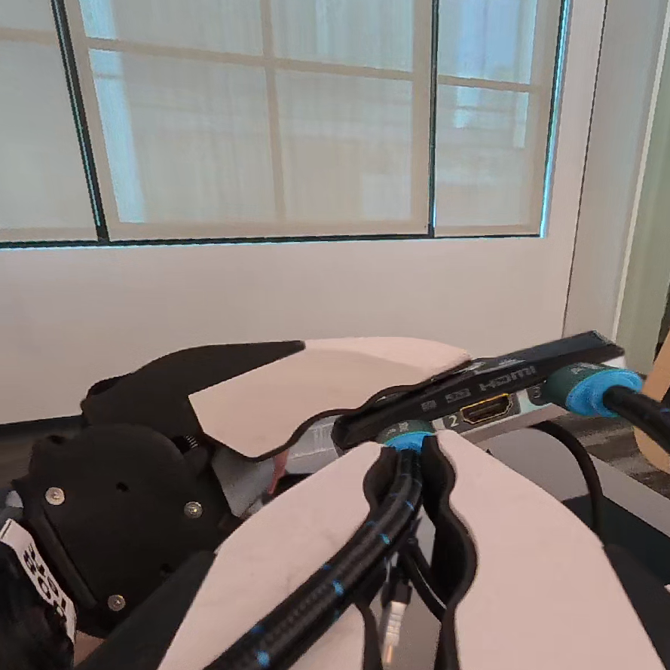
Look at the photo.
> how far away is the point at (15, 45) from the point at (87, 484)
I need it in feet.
about 9.3 feet
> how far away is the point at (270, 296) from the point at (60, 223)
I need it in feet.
about 2.8 feet
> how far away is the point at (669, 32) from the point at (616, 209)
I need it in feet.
about 2.7 feet
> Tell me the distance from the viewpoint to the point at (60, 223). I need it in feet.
about 9.1 feet
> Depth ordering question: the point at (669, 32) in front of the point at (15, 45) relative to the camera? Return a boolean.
false
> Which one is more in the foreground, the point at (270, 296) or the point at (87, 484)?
the point at (87, 484)
